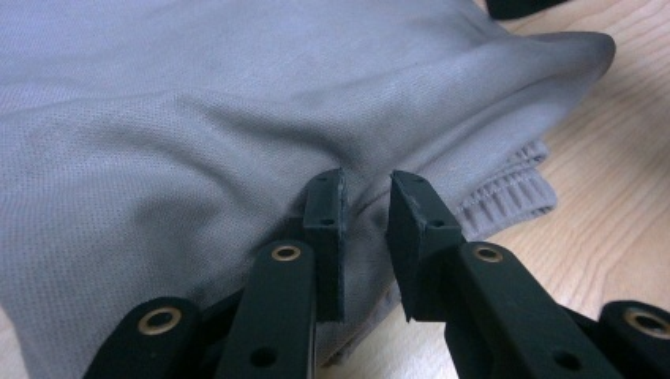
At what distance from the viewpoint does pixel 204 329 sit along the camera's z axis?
2.45 inches

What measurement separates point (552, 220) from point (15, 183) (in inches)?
6.92

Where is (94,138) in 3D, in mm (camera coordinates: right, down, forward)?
(-61, -13, 87)

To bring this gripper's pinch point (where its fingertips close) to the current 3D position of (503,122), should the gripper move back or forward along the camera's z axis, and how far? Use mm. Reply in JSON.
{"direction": "forward", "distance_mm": 40}

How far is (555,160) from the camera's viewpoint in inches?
6.22

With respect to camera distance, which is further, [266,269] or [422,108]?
[422,108]

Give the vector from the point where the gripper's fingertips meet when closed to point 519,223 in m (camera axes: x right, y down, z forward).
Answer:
(0.061, 0.005, 0.017)

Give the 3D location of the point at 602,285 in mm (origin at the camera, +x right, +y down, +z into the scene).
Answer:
(101, 36, 129)

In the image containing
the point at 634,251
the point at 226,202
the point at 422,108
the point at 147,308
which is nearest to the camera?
the point at 147,308

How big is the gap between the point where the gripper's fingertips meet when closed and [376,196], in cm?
1.0

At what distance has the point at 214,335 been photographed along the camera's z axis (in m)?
0.06

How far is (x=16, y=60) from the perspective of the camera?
13.2 cm

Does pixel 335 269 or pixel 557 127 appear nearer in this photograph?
pixel 335 269

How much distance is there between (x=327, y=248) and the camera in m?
0.08

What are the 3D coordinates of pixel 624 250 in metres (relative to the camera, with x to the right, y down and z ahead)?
(0.117, 0.024, 0.137)

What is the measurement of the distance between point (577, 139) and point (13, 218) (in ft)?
0.70

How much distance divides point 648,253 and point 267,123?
158 mm

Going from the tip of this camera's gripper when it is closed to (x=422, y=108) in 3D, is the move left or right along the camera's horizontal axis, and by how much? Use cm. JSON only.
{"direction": "right", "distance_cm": 2.0}

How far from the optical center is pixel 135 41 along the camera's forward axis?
0.514 feet

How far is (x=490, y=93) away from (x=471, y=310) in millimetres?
99

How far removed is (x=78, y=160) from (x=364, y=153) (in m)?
0.08

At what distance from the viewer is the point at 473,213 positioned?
13.0 cm

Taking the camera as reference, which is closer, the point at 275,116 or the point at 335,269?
the point at 335,269

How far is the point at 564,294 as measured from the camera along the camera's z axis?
12.5 cm

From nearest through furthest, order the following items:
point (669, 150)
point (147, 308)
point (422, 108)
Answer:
point (147, 308) → point (422, 108) → point (669, 150)

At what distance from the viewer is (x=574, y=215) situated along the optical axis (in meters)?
0.14

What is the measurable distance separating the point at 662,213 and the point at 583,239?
0.04 metres
